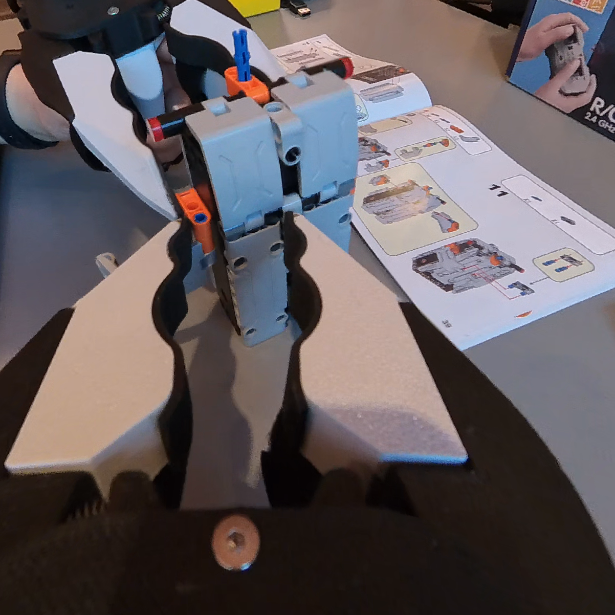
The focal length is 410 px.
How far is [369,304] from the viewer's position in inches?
3.85

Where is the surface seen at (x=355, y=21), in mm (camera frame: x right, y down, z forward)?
(52, -332, 447)

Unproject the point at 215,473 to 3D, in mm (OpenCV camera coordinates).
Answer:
(-39, 64, 171)

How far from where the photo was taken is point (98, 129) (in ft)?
0.490

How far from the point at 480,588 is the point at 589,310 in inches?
8.10

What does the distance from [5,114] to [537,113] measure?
1.274 ft

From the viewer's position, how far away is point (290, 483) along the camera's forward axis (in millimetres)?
172

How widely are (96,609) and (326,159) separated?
0.427 feet

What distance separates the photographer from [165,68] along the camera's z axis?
21.3cm

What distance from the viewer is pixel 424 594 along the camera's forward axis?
53 mm

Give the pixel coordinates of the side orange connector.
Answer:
[196,216]

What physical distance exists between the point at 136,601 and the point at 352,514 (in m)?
0.027

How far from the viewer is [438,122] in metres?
0.306

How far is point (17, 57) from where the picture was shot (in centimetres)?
23.4

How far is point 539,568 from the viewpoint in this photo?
6.1 centimetres
